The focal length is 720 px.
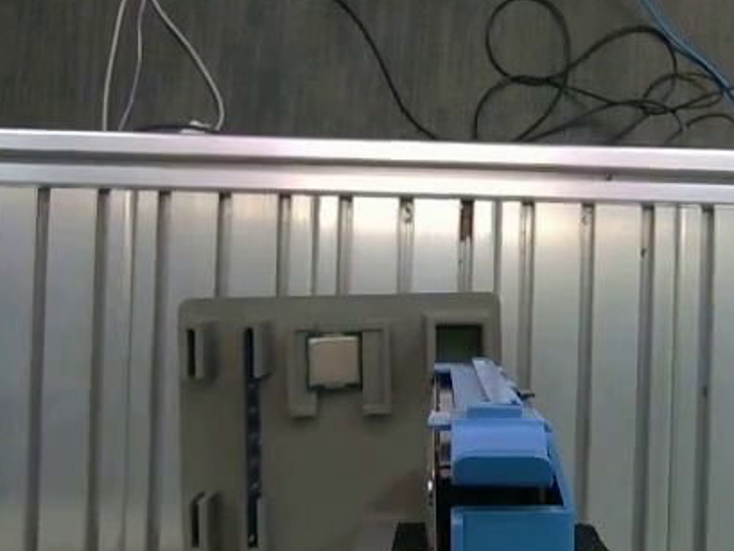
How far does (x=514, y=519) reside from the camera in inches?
4.66

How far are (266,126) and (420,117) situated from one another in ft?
0.942

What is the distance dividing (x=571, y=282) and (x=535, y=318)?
3.4 centimetres

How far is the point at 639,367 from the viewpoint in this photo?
1.495 ft

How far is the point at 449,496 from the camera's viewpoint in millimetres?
126

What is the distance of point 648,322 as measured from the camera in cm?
45.6

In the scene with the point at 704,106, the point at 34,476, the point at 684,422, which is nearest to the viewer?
the point at 684,422

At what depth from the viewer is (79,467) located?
0.487 meters

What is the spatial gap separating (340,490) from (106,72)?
115.8 centimetres

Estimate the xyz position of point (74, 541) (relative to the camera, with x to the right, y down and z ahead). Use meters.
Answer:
(-0.191, 0.175, 0.486)

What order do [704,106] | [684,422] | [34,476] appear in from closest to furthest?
[684,422], [34,476], [704,106]

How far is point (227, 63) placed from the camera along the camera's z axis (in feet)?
4.471

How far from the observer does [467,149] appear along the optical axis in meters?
0.467

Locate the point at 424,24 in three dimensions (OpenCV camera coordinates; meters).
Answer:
(0.108, -0.469, 1.328)

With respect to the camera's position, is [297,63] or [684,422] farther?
[297,63]

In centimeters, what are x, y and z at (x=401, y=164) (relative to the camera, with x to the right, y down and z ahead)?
(2.3, -7.4, 47.5)

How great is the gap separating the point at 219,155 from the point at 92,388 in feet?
0.575

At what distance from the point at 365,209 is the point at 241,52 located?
989 mm

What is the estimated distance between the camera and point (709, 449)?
1.464 ft

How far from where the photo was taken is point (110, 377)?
19.17 inches

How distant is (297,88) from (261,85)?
2.65 inches

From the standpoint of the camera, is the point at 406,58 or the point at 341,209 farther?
the point at 406,58

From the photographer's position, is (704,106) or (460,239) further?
(704,106)
